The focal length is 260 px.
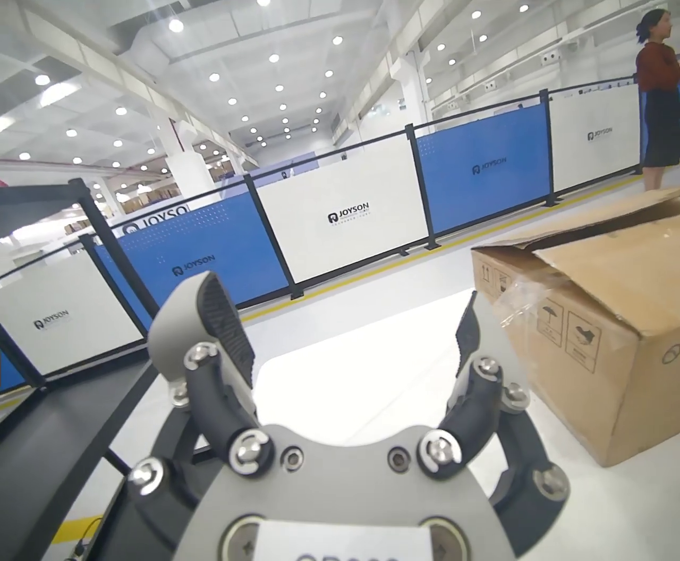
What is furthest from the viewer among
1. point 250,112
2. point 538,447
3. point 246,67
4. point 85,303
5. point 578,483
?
point 250,112

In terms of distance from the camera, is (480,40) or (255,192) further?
(480,40)

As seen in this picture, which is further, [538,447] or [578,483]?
[578,483]

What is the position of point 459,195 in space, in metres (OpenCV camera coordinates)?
(1.132, -0.850, 2.524)

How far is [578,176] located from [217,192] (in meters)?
3.715

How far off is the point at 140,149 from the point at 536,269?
683.1 centimetres

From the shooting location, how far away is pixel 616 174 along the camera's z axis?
271.5 centimetres

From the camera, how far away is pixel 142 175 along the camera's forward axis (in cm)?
514.6

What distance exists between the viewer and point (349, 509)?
5.1cm

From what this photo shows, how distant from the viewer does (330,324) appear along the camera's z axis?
186.0 centimetres

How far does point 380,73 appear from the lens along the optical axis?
5.440 meters

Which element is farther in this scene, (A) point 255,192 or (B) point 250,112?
(B) point 250,112

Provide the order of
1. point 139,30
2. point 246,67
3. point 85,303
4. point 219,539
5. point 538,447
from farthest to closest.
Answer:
point 246,67, point 139,30, point 85,303, point 538,447, point 219,539

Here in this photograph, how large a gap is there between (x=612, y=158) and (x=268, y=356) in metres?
4.154

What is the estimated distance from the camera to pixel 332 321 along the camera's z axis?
1894mm

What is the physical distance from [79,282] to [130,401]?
2.577 meters

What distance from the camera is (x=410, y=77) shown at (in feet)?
15.913

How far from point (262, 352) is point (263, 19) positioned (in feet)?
15.876

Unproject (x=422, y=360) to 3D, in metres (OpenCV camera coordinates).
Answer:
(0.127, 0.135, 0.424)

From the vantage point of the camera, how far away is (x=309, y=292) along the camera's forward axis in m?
2.543

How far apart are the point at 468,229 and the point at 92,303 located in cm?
368.5

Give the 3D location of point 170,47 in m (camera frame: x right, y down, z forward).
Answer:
(-2.602, -3.447, 3.451)

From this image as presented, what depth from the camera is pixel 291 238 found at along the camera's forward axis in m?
2.344
